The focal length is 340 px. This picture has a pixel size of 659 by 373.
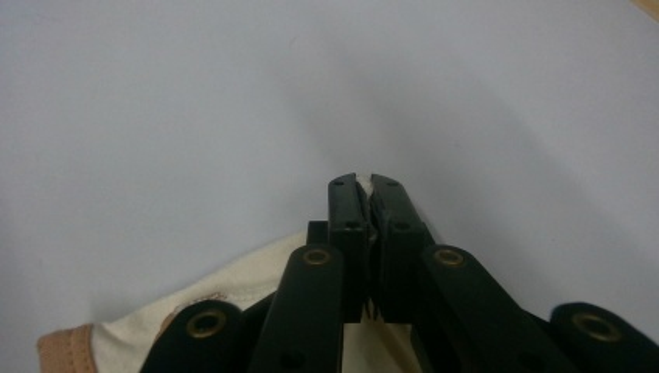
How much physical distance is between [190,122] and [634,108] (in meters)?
0.173

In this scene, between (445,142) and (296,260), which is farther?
(445,142)

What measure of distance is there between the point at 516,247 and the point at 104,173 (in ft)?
0.469

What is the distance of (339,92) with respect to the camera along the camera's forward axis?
13.3 cm

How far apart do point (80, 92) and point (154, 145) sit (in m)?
0.041

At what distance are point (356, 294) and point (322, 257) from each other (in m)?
0.015

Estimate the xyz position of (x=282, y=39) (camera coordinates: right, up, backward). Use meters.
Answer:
(-0.020, 0.062, -0.143)

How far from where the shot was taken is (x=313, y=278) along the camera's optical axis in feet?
0.220

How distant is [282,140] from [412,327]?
77mm

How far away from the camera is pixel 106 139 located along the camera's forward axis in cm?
12.3

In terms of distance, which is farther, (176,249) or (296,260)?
(176,249)

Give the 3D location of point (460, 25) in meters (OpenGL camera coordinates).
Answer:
(0.058, 0.070, -0.148)

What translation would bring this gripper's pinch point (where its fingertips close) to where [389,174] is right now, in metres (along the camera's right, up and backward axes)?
(0.013, 0.011, -0.008)

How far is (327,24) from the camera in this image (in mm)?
146

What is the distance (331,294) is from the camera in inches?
2.48

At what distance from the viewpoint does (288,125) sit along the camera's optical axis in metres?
0.127

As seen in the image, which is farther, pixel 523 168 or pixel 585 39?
pixel 585 39

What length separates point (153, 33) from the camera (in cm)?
14.3

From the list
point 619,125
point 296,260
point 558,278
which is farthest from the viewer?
point 619,125

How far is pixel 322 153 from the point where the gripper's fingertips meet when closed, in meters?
0.024

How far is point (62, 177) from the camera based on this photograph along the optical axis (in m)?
0.117

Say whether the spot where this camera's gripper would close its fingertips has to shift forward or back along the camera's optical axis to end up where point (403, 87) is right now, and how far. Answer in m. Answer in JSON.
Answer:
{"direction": "forward", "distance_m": 0.022}

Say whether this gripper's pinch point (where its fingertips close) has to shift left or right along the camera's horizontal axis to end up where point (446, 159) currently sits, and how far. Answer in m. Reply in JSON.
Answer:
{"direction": "right", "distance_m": 0.034}

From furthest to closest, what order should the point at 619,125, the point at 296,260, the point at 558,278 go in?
the point at 619,125, the point at 558,278, the point at 296,260

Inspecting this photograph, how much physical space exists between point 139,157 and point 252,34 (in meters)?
0.069

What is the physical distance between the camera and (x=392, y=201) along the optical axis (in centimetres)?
8.7

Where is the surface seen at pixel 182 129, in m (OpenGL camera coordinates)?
(-0.054, 0.021, -0.125)
